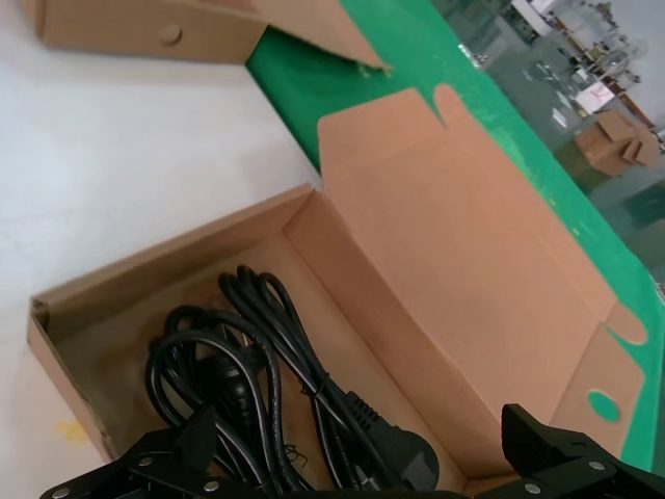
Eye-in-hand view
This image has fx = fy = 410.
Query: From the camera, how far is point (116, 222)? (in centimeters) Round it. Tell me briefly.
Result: Relative to the camera, point (116, 222) sits at a depth of 24 centimeters.
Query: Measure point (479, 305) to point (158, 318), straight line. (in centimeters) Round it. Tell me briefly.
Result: The Euclidean distance from point (479, 305) to point (158, 318) measures 22 centimeters.
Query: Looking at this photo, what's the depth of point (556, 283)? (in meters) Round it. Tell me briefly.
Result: Point (556, 283) has a depth from the camera of 0.36 meters.
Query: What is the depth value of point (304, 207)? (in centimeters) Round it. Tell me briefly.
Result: Point (304, 207) is at a depth of 29 centimeters.
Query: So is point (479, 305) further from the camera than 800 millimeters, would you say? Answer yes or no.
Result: No
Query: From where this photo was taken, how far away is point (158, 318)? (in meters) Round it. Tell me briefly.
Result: In camera coordinates, point (158, 318) has a depth of 0.23 meters.
